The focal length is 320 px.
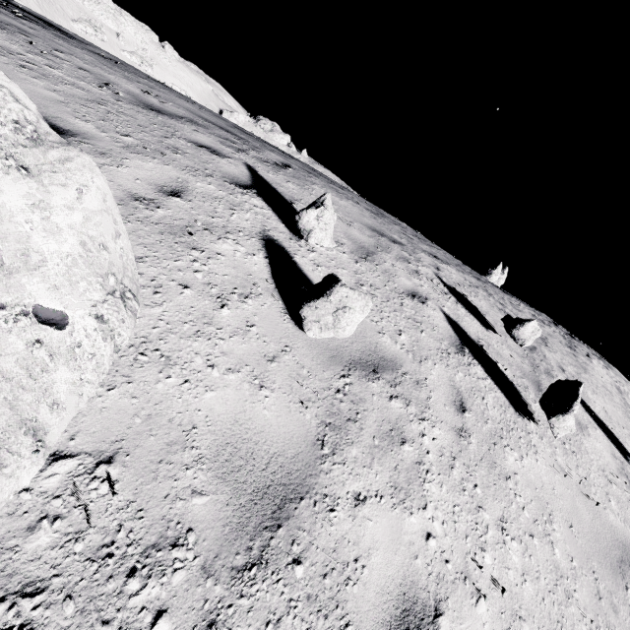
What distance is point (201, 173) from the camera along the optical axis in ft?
13.2

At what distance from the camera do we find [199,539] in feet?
5.43

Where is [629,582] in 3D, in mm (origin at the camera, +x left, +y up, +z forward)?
(-3656, -3107, 3662)

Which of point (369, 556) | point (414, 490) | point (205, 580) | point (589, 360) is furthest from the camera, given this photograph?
point (589, 360)

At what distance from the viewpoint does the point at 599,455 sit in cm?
557

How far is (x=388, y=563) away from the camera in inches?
84.7

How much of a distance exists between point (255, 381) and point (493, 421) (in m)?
3.33

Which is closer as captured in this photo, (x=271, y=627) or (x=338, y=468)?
(x=271, y=627)

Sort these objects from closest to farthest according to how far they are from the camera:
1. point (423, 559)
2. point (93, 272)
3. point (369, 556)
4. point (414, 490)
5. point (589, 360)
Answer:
point (93, 272)
point (369, 556)
point (423, 559)
point (414, 490)
point (589, 360)

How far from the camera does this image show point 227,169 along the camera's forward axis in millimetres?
4680

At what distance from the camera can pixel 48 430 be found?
1.56m

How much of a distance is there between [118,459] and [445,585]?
7.91 ft

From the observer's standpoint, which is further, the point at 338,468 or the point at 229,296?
the point at 229,296

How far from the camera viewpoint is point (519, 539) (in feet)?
9.93

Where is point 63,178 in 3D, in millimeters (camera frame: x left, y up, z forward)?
(1534, 832, 1922)

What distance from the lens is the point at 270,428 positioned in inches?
89.4

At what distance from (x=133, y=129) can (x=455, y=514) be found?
5.53 m

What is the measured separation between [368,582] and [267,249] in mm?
3100

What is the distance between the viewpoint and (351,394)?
2.94 metres

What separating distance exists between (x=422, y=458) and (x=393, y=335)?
1.53 meters

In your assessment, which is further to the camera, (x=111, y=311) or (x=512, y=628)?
(x=512, y=628)

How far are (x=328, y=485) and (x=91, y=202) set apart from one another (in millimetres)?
2479

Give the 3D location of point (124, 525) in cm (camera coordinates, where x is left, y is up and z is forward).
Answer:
(93, -102, 153)
